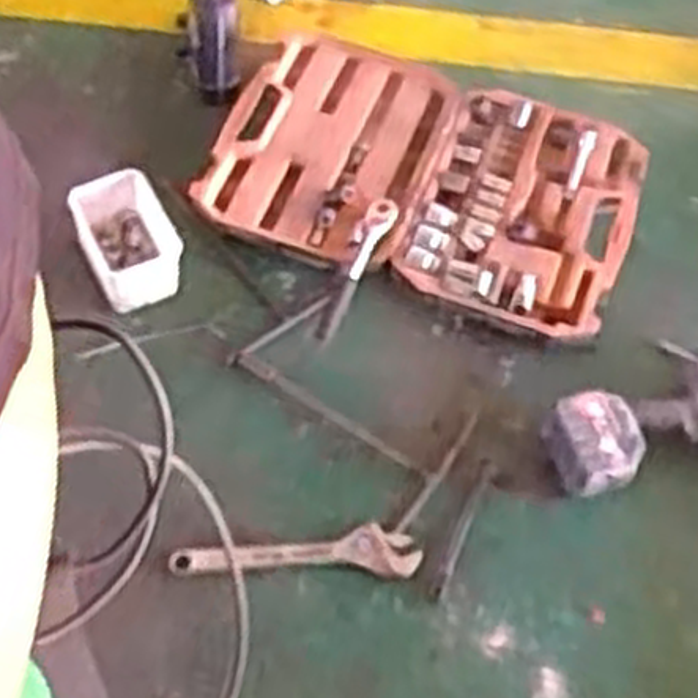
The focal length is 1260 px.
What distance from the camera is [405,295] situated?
1650 mm

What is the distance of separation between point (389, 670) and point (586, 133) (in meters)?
0.79

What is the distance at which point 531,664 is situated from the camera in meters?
1.45

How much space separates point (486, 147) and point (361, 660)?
708 millimetres

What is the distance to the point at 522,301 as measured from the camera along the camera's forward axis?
1620 mm

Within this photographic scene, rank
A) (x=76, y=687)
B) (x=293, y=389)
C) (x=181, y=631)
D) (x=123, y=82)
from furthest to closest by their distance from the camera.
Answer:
(x=123, y=82)
(x=293, y=389)
(x=181, y=631)
(x=76, y=687)

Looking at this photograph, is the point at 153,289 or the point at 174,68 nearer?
the point at 153,289

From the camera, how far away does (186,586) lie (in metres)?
1.45

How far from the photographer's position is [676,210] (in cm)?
177.5

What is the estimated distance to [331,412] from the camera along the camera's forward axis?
5.233 feet

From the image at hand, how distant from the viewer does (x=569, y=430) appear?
5.000ft

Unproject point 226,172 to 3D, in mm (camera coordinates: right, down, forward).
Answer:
(-168, -242, 1704)

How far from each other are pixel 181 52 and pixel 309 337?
0.47 metres

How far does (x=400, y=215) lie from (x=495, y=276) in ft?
0.51

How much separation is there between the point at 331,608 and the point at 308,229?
50.0 cm

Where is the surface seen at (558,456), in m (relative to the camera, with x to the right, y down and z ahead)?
(0.255, 0.129, 1.546)

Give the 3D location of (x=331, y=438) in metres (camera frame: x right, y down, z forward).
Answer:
(-0.021, 0.110, 1.573)

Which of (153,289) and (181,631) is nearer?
(181,631)

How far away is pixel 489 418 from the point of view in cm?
163.4

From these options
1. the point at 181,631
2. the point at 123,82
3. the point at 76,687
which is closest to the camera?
the point at 76,687

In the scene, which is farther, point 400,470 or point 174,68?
point 174,68

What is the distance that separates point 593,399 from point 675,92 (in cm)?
58.2

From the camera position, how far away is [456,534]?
152.8cm
